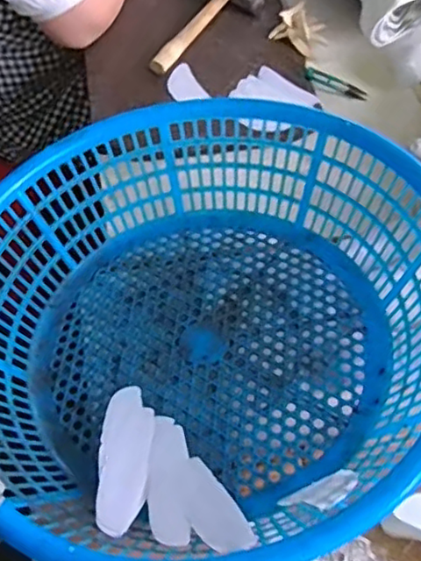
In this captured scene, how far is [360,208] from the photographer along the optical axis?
70.9 cm

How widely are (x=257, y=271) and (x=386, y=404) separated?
219mm

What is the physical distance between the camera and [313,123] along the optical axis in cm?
72.4

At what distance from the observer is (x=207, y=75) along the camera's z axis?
0.943 m

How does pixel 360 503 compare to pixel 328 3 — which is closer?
pixel 360 503

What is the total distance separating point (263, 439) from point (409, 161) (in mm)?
319

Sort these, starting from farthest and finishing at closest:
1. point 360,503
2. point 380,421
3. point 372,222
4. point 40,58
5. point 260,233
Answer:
point 40,58 → point 260,233 → point 372,222 → point 380,421 → point 360,503

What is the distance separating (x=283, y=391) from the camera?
0.639 meters

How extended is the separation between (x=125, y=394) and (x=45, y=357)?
0.376 feet

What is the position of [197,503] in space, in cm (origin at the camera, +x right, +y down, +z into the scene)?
(-1.1, 19.5, 53.3)

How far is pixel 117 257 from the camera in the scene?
2.537 ft

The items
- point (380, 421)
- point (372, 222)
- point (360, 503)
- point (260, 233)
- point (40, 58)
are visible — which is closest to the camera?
point (360, 503)

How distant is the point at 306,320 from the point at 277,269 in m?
0.079

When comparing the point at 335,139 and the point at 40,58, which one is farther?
the point at 40,58

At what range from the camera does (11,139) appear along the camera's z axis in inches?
43.97

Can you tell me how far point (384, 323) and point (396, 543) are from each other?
0.722ft

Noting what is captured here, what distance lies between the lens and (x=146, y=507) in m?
0.541

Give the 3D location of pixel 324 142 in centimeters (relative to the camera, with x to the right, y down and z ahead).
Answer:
(13.2, -15.9, 72.1)

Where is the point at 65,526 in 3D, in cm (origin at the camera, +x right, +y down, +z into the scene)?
(-12.0, 20.3, 50.0)

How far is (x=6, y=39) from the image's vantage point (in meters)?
0.998

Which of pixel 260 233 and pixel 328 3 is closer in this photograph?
pixel 260 233

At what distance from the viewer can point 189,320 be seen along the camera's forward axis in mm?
705

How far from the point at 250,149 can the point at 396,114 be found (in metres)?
0.327
